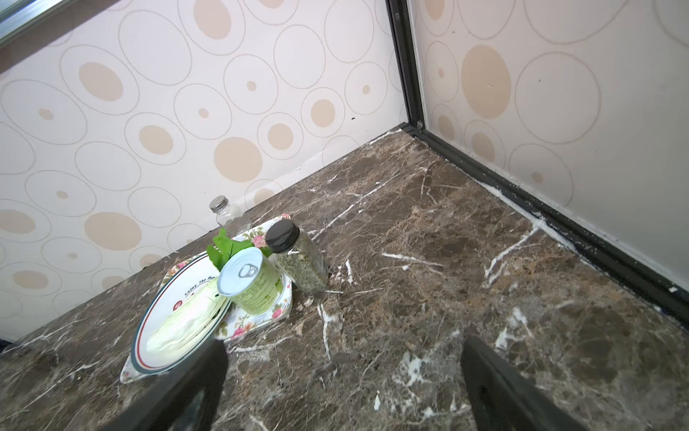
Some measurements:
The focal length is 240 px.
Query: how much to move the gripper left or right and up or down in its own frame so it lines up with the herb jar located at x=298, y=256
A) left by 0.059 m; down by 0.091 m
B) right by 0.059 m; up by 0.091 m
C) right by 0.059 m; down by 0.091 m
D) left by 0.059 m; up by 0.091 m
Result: A)
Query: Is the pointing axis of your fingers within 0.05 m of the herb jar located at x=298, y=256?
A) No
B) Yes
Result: A)
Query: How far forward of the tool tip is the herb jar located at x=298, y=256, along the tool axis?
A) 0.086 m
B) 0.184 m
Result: B)
